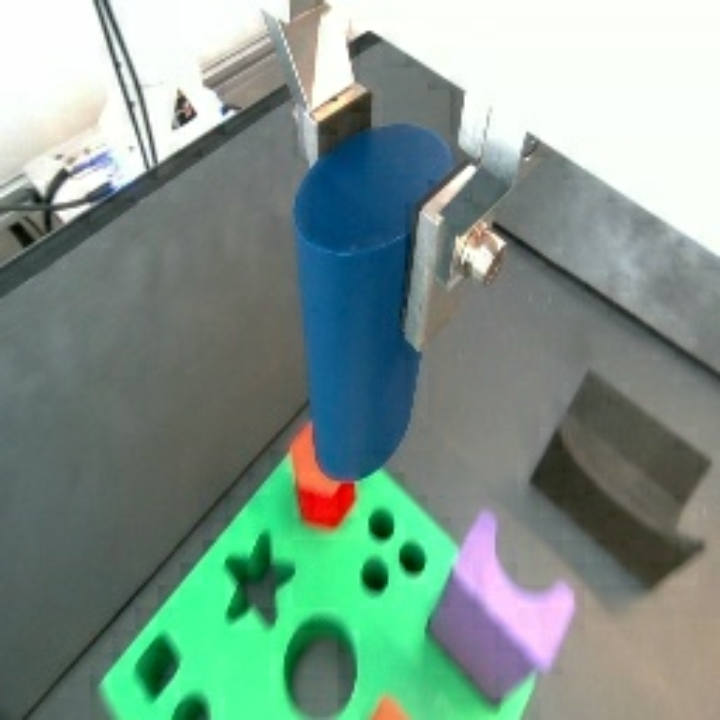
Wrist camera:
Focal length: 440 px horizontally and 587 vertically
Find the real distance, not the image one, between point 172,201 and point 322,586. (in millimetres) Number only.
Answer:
280
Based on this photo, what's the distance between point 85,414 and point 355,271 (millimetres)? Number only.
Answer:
328
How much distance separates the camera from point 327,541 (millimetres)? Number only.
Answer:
355
